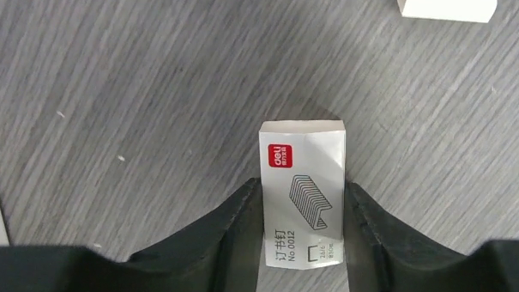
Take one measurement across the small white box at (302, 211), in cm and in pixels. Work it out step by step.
Physical size ≈ 5.5 cm
Edge pixels: (302, 121), (302, 269)
Apparent size = 269 - 121 = 148 px
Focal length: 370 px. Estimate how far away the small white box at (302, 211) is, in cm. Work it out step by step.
Distance = focal length · physical size / apparent size = 370 · 5.5 / 148 = 13.8 cm
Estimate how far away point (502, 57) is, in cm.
13.7
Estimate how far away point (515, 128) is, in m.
0.145
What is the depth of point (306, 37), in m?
0.133
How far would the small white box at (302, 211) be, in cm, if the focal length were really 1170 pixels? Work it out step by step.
Distance = focal length · physical size / apparent size = 1170 · 5.5 / 148 = 43.5 cm
